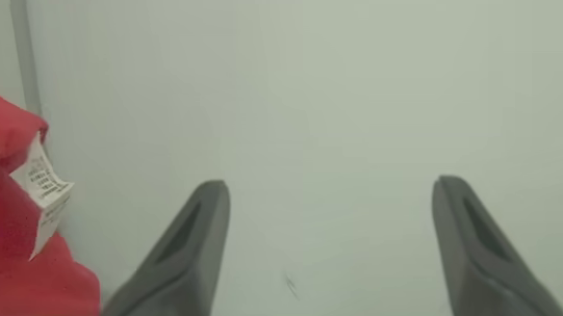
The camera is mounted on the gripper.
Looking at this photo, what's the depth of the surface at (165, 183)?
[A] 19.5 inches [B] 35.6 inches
B
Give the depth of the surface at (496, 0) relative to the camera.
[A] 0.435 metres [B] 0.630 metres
B
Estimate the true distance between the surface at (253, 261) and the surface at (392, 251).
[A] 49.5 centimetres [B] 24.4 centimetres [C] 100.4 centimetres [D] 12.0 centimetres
B
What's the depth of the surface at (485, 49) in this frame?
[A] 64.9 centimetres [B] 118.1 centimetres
A
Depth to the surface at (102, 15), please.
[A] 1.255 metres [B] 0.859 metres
B
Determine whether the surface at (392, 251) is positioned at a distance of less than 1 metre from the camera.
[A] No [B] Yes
B
